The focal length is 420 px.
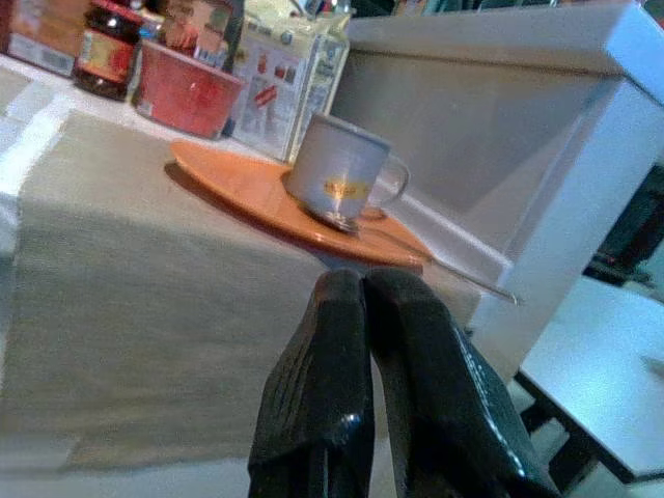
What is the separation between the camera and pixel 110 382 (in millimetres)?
256

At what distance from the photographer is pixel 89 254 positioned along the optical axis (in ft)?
0.697

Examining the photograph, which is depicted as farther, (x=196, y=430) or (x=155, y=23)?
(x=155, y=23)

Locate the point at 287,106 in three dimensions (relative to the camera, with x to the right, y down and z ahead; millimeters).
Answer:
(-63, -182, 540)

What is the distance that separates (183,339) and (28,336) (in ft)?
0.258

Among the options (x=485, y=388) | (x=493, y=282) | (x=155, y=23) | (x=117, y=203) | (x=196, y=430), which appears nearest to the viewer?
(x=485, y=388)

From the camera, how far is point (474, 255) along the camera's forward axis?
0.383 m

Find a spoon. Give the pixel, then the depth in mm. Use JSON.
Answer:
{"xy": [342, 220], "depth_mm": 345}

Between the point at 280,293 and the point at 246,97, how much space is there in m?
0.387

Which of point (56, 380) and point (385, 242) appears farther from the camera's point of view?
point (385, 242)

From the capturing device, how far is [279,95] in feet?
1.780

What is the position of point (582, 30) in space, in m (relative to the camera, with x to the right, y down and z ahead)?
(0.181, -0.161, 0.311)

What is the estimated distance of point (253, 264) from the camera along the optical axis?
0.826 feet

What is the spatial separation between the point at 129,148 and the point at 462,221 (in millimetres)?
301

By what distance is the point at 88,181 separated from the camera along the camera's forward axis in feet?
0.775

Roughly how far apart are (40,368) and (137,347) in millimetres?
50

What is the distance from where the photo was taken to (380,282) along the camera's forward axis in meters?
0.088

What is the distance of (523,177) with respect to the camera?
0.365 metres
